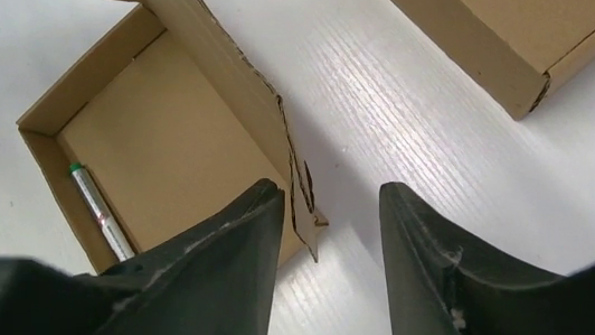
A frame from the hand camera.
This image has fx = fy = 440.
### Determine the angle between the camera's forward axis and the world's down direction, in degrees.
21 degrees

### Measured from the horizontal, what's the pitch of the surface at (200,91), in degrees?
1 degree

